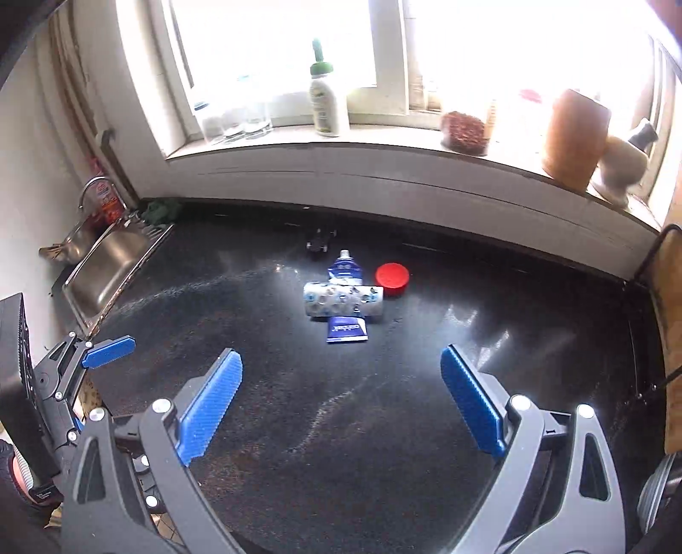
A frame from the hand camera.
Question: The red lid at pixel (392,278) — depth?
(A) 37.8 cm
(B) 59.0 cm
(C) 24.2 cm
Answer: A

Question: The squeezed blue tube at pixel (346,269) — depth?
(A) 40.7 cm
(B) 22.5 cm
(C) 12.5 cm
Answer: A

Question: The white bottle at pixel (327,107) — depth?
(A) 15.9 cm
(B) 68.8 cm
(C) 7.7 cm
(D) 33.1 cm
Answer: D

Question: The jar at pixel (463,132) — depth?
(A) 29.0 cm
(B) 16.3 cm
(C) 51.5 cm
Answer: A

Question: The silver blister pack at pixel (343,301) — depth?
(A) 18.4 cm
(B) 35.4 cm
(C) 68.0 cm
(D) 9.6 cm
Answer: B

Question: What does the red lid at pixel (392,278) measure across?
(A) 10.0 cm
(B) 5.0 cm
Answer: B

